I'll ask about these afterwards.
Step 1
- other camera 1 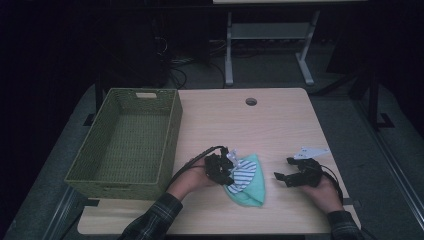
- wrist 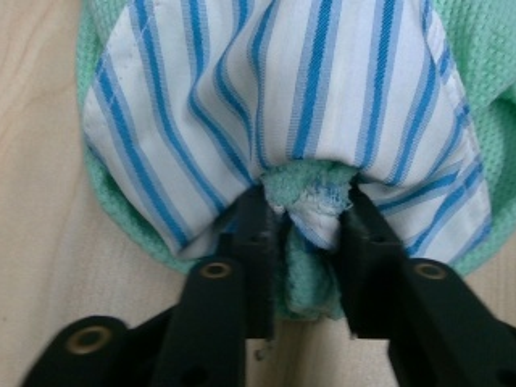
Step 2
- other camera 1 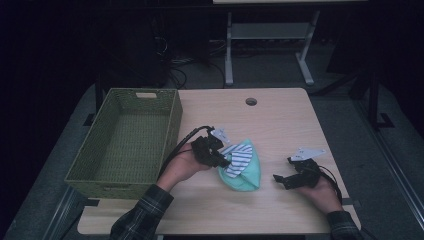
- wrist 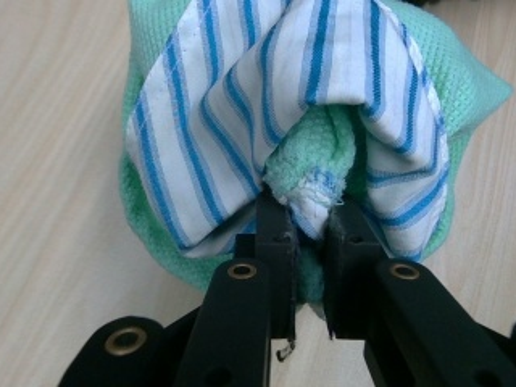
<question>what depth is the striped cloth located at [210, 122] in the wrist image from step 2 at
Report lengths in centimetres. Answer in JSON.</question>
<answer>{"estimate_cm": 9.6}</answer>
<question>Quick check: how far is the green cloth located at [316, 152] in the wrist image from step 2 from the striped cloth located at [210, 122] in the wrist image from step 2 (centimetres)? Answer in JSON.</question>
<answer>{"estimate_cm": 3.0}</answer>
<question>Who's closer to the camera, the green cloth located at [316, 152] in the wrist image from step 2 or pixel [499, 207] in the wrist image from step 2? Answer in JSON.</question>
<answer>{"estimate": "green cloth located at [316, 152] in the wrist image from step 2"}</answer>
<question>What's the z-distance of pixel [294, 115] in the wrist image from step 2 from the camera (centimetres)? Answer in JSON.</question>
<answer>{"estimate_cm": 7.8}</answer>
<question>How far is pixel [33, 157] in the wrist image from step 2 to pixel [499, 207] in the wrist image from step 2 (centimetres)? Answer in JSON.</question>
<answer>{"estimate_cm": 27.8}</answer>
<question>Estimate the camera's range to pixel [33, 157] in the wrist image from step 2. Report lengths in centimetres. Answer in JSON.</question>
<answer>{"estimate_cm": 20.2}</answer>
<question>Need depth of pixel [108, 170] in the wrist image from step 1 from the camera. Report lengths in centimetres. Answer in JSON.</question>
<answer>{"estimate_cm": 9.9}</answer>
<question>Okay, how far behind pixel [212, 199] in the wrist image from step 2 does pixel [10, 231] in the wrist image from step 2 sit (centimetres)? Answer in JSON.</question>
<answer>{"estimate_cm": 9.1}</answer>
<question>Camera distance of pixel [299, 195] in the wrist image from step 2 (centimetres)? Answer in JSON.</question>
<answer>{"estimate_cm": 9.0}</answer>
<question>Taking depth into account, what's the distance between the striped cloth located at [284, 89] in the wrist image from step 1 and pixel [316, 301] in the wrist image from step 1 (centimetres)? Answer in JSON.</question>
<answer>{"estimate_cm": 5.2}</answer>
